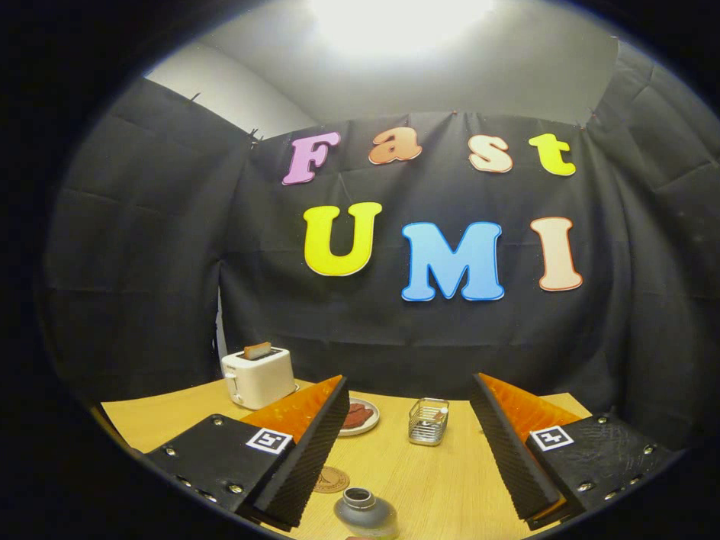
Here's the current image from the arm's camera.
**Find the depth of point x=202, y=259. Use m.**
Looks like 1.015 m.

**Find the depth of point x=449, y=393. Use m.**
Looks like 0.690 m.

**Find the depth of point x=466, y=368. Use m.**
Looks like 0.689 m.

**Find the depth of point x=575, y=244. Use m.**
Looks like 0.621 m.

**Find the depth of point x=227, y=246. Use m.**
Looks like 1.122 m.

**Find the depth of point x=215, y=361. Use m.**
Looks like 0.998 m.

